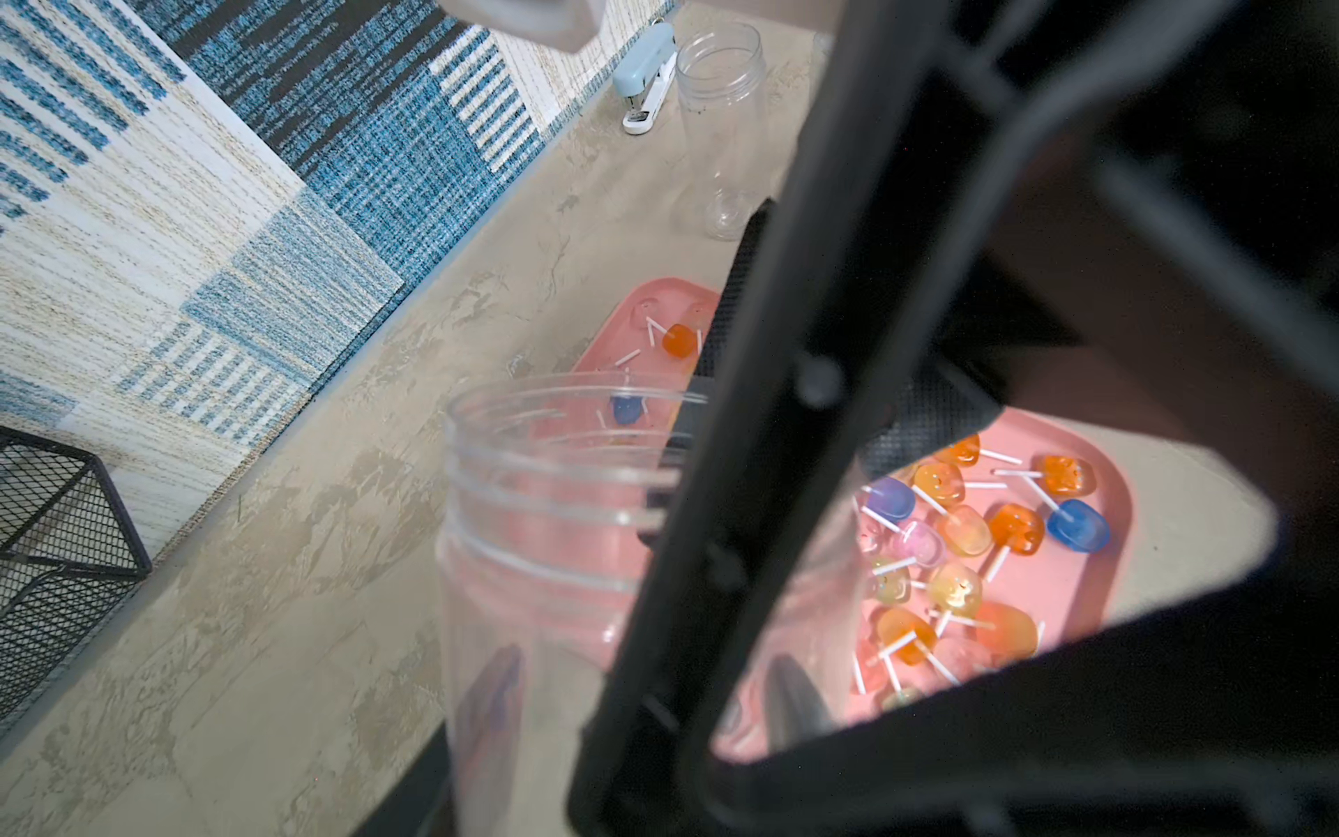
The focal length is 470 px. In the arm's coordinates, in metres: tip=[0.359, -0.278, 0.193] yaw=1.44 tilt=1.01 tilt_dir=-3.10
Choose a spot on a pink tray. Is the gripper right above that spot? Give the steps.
Pink tray: pixel (1057, 582)
Going straight down, the gripper lands at: (738, 682)
Error right in the image ~ 0.153 m
Error up in the image ~ 0.037 m
Image right, in the arm's axes = (cos(yaw), sin(yaw)) = (cos(1.44), sin(1.44)) = (0.130, 0.991)
Image up, in the arm's axes = (-sin(yaw), cos(yaw)) = (-0.991, 0.130)
Move = error right * image right + error up * image up = 0.153 * (0.130, 0.991) + 0.037 * (-0.991, 0.130) = (-0.017, 0.156) m
New position = tip + move = (0.359, -0.278) + (-0.017, 0.156) = (0.342, -0.122) m
Length of the move = sqrt((-0.017)**2 + 0.156**2) = 0.157 m
Lined up (within 0.02 m)? 0.157 >= 0.02, so no
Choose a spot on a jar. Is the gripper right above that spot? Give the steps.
Jar: pixel (722, 68)
Going straight down, the gripper lands at: (738, 682)
Error right in the image ~ 0.033 m (measured in the arm's xy plane; from this camera angle, the point appears left of the landing spot)
Error up in the image ~ 0.307 m
Image right, in the arm's axes = (cos(yaw), sin(yaw)) = (cos(1.44), sin(1.44)) = (0.130, 0.991)
Image up, in the arm's axes = (-sin(yaw), cos(yaw)) = (-0.991, 0.130)
Move = error right * image right + error up * image up = 0.033 * (0.130, 0.991) + 0.307 * (-0.991, 0.130) = (-0.300, 0.073) m
New position = tip + move = (0.359, -0.278) + (-0.300, 0.073) = (0.059, -0.205) m
Length of the move = sqrt((-0.300)**2 + 0.073**2) = 0.309 m
Lined up (within 0.02 m)? 0.309 >= 0.02, so no
